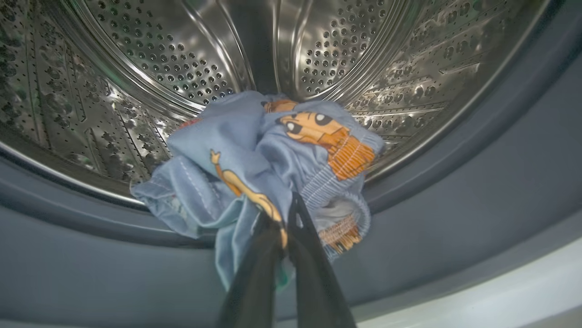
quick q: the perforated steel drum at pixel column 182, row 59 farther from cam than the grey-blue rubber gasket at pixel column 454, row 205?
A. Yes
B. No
A.
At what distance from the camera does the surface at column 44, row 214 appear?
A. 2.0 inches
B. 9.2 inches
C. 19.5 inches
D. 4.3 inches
D.
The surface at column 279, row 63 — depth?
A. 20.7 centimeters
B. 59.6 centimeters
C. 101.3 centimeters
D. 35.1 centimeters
D.
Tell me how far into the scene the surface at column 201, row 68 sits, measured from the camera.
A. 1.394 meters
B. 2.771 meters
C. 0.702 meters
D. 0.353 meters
D.
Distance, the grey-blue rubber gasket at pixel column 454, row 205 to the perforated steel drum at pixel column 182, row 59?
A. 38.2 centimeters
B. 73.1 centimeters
A.
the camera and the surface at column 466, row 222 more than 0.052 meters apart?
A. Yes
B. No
A.
